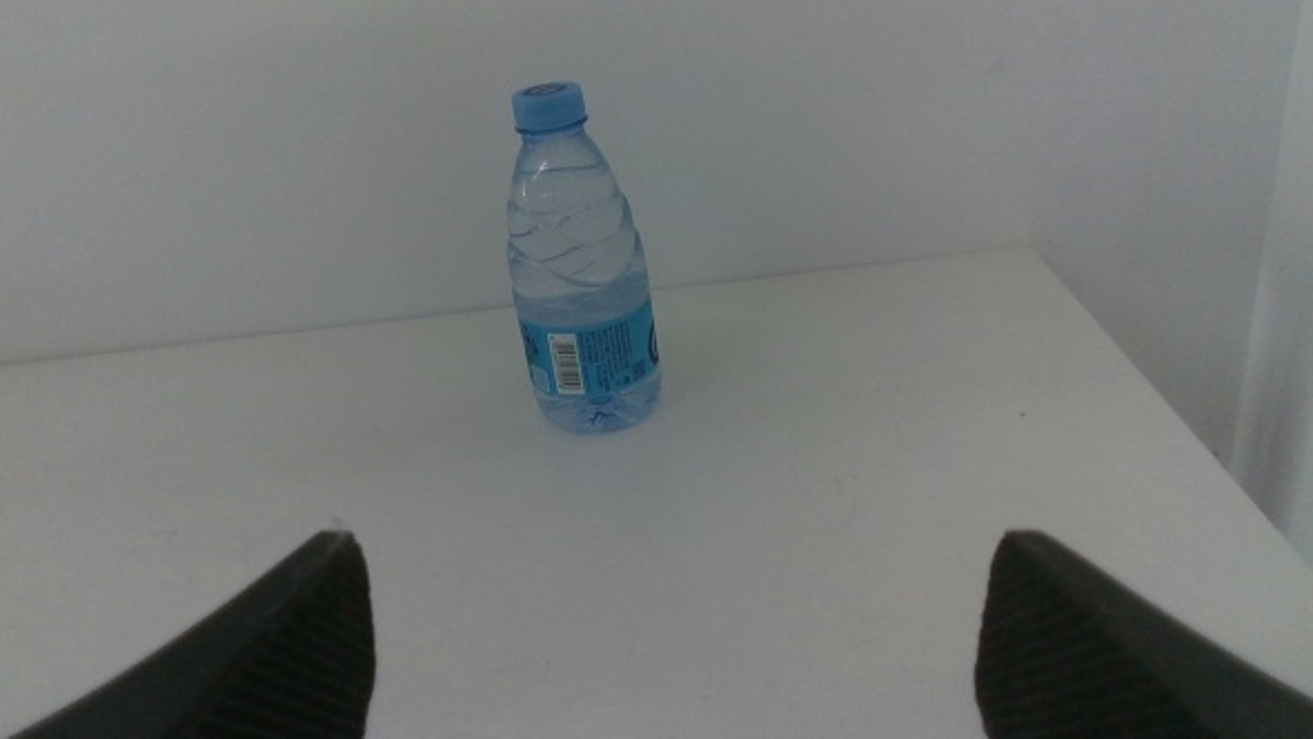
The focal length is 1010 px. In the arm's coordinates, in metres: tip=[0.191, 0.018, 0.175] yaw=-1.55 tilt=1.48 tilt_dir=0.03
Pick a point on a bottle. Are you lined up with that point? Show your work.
Bottle: at (575, 245)
Spot straight below the gripper: below the image
Offset right in the image ≈ -0.037 m
Offset up in the image ≈ 0.330 m
Image right, in the arm's axes = (cos(yaw), sin(yaw)) = (cos(-1.55), sin(-1.55)) = (0.021, -1.000)
Image up, in the arm's axes = (-sin(yaw), cos(yaw)) = (1.000, 0.021)
Move = offset right · image right + offset up · image up = -0.037 · (0.021, -1.000) + 0.330 · (1.000, 0.021) = (0.329, 0.044) m
New position = tip + move = (0.191, 0.018) + (0.329, 0.044) = (0.520, 0.062) m
Length of the move = √(0.329² + 0.044²) = 0.332 m
Lined up (within 0.02 m)? 0.332 ≥ 0.02, so no
